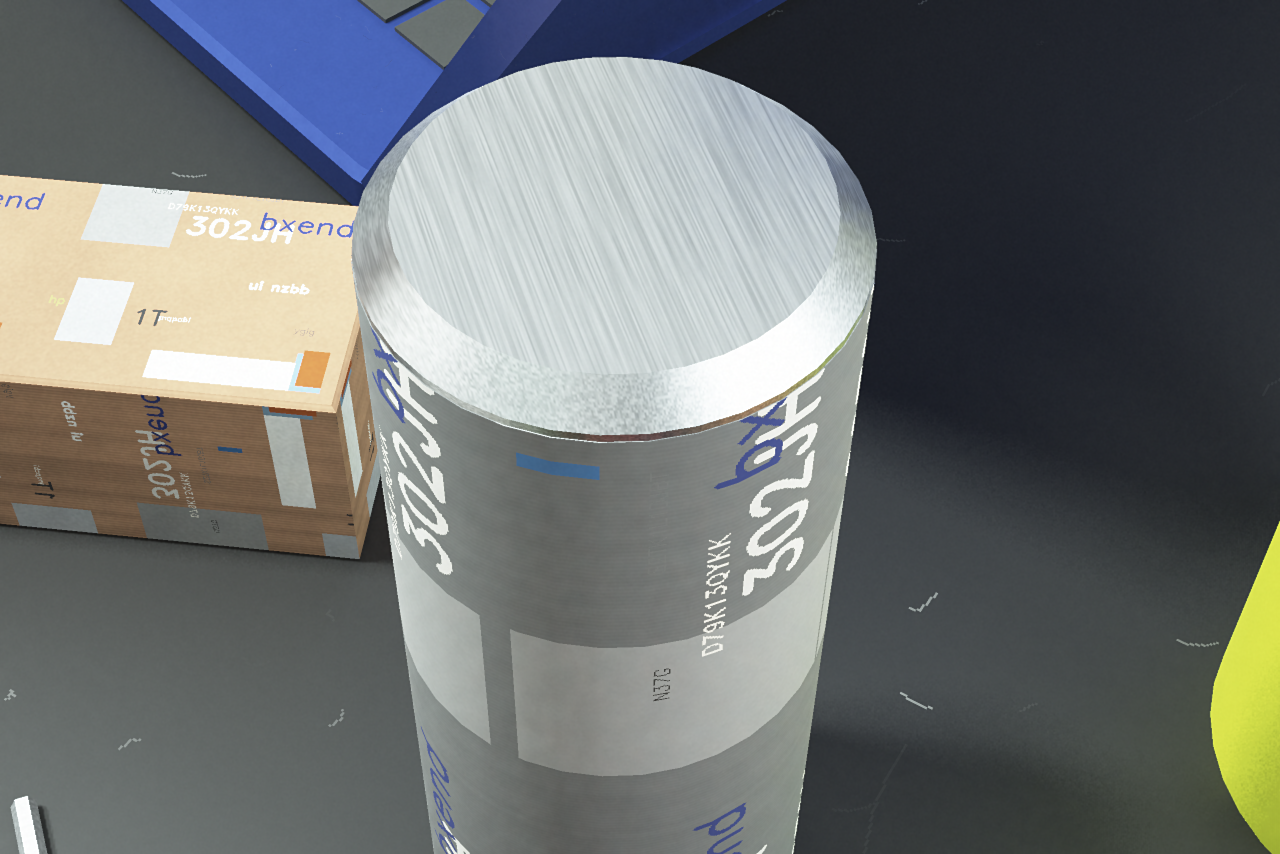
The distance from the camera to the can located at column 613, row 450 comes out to 192 millimeters.
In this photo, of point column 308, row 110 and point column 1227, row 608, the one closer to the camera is point column 1227, row 608.
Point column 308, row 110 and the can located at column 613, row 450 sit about 220 millimeters from each other.
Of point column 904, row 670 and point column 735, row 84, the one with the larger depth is point column 904, row 670.
